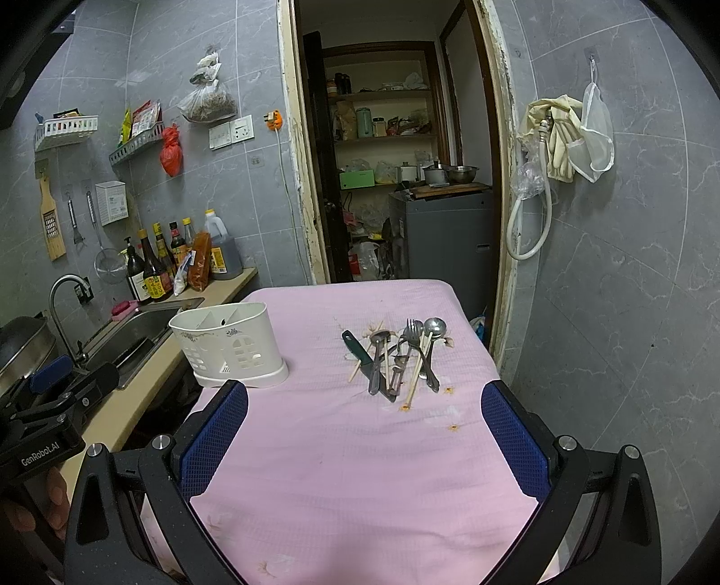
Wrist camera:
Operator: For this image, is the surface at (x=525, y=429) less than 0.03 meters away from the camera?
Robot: No
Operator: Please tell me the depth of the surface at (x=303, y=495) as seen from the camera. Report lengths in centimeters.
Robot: 24.4 centimeters
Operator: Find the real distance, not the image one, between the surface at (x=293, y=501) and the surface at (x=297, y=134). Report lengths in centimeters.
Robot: 93.2 centimeters
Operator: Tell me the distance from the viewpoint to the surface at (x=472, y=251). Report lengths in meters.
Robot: 1.299 meters
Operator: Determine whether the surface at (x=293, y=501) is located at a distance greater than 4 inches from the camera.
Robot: Yes
